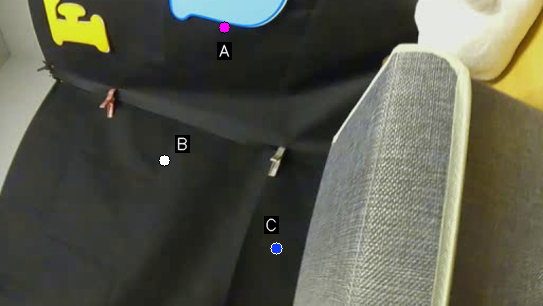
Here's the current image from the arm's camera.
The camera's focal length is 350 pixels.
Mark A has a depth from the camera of 88 centimeters.
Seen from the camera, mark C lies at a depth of 106 centimeters.
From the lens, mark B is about 120 centimeters away.
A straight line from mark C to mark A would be 75 centimeters long.
